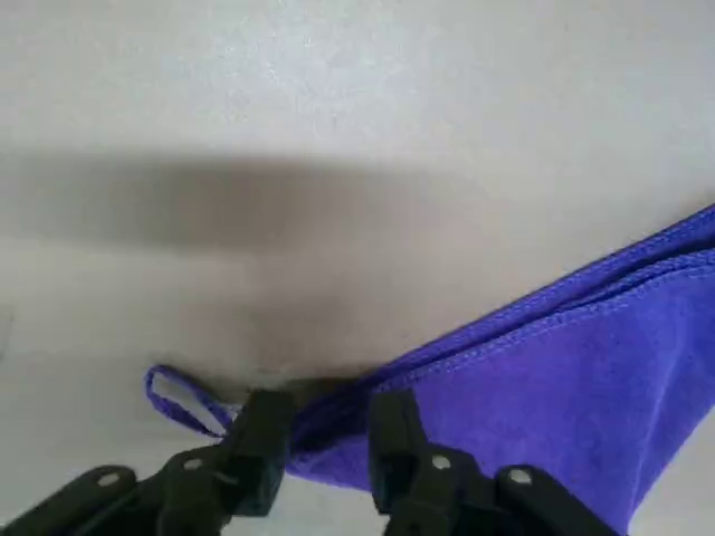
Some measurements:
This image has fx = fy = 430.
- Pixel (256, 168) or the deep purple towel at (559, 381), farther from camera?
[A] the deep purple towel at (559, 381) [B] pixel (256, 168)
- A
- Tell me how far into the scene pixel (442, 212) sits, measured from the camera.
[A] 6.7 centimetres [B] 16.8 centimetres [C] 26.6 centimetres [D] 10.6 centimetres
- B
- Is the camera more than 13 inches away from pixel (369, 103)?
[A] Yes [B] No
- B
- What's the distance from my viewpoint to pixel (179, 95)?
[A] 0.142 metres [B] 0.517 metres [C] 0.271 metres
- A
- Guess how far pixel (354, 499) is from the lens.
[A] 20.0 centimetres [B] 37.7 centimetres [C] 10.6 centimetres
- A
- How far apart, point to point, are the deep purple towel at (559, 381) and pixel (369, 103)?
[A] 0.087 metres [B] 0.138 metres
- B
